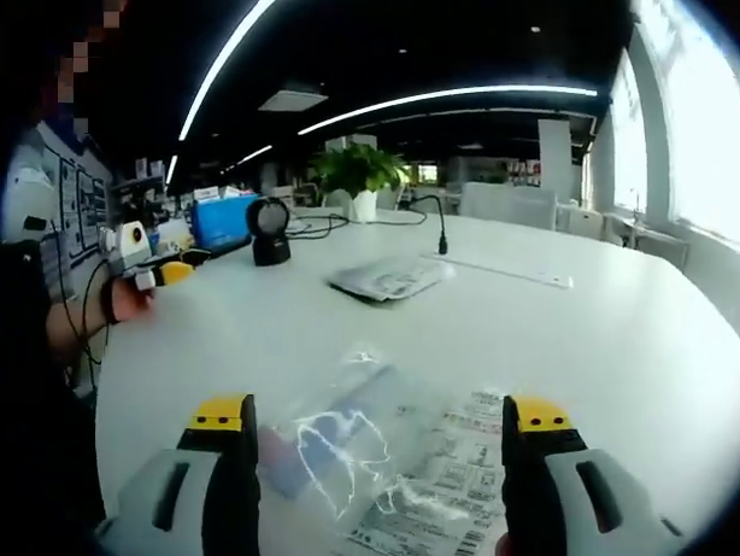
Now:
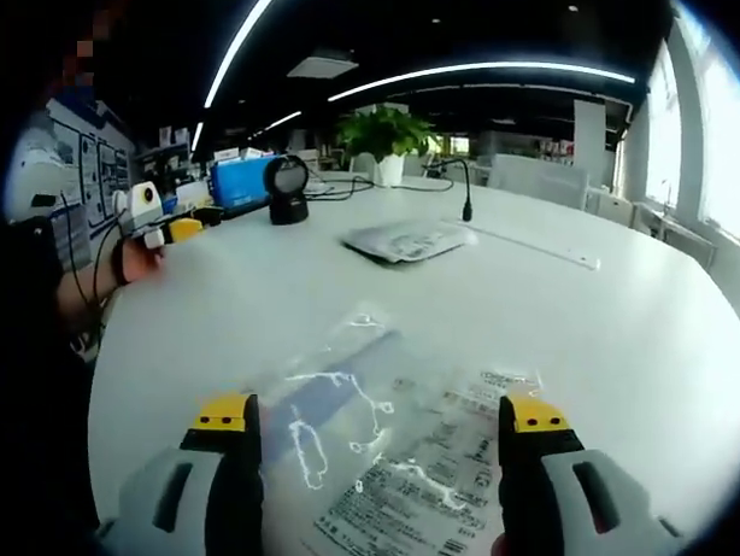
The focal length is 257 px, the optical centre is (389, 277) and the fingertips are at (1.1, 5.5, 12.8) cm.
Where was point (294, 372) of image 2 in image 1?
[298, 415]
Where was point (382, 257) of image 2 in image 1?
[369, 296]
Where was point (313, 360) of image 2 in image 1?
[315, 402]
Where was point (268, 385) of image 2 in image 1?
[277, 426]
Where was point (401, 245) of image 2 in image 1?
[386, 284]
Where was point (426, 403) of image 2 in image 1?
[428, 424]
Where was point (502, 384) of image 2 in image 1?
[491, 402]
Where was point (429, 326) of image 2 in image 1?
[420, 358]
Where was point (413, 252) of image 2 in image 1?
[398, 290]
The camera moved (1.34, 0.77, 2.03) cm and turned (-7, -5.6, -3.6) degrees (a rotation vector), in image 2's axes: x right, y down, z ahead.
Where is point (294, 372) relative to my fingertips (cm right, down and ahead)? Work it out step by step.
Same point in image 1: (298, 415)
Lens distortion: too large to triangulate
Depth by eye ~ 15.5 cm
Right of the camera ~ -6.3 cm
Down from the camera ~ 6.4 cm
From the fingertips = (right, down, depth) - fingertips = (-6.3, 6.4, 15.5) - (1.1, 5.5, 12.8) = (-7.4, 0.9, 2.7) cm
If I closed now, would that point be between the fingertips? no
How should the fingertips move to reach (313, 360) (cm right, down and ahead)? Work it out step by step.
Same point in image 1: (315, 402)
Lens distortion: too large to triangulate
Depth by eye ~ 16.6 cm
Right of the camera ~ -5.2 cm
Down from the camera ~ 5.7 cm
From the fingertips = (right, down, depth) - fingertips = (-5.2, 5.7, 16.6) - (1.1, 5.5, 12.8) = (-6.3, 0.2, 3.8) cm
If I closed now, would that point be between the fingertips? no
